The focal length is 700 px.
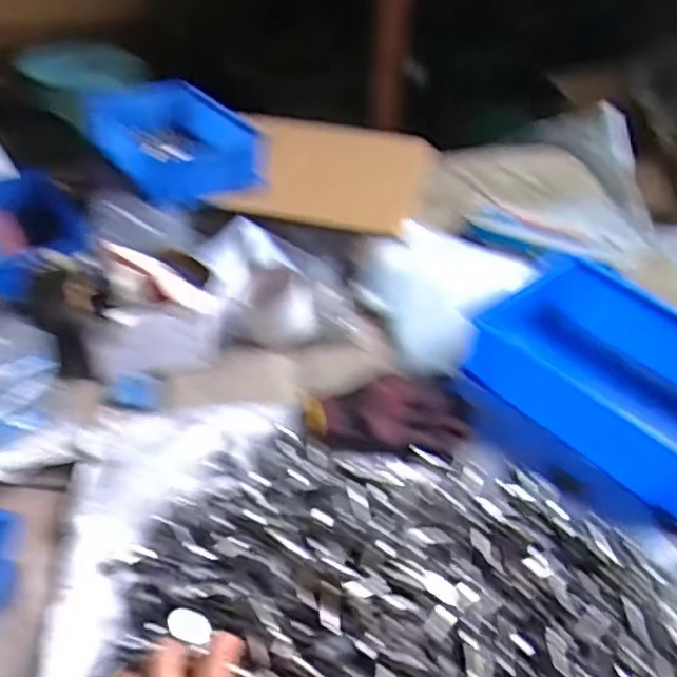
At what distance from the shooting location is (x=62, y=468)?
25.40 inches

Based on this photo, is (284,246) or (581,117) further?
(581,117)

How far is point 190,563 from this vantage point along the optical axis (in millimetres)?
570

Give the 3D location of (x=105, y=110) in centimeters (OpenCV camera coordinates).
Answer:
(-35.1, -34.5, 105.6)

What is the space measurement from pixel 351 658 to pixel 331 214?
0.62m

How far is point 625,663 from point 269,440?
367 mm

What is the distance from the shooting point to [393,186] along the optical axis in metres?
1.02

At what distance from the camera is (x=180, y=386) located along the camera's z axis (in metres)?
0.82

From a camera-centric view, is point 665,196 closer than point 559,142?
No

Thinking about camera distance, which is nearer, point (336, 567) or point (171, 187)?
point (336, 567)

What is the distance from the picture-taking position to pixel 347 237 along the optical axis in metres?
0.98

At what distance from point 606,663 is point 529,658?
0.180 feet

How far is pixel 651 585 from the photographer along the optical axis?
1.871 feet

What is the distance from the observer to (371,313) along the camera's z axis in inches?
36.11

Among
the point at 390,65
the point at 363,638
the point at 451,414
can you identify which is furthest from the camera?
the point at 390,65

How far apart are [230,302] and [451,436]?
1.015ft

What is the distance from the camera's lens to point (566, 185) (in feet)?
4.41

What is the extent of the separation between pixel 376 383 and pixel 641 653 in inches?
13.28

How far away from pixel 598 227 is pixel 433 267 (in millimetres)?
380

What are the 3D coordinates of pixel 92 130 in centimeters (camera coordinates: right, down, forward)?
(-36.1, -30.5, 102.5)

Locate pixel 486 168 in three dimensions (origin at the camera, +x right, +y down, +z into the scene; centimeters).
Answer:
(27.9, -32.1, 131.6)

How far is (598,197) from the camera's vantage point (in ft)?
4.24

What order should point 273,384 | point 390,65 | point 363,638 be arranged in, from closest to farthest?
point 363,638 < point 273,384 < point 390,65
